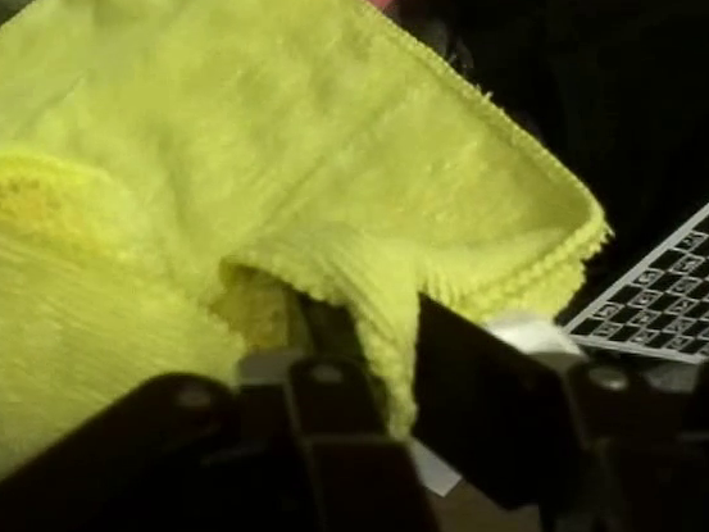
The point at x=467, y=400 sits 0.134 meters from the camera.
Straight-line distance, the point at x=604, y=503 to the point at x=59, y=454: 0.058 meters.
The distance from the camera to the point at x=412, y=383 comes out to 0.142 meters.
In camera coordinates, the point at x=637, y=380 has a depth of 0.133 meters.
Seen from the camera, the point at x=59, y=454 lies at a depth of 0.105 meters.
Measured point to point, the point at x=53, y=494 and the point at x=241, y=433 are 0.029 meters apart.
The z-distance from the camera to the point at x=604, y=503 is 0.101 meters.
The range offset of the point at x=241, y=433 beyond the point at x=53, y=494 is 0.023 meters.
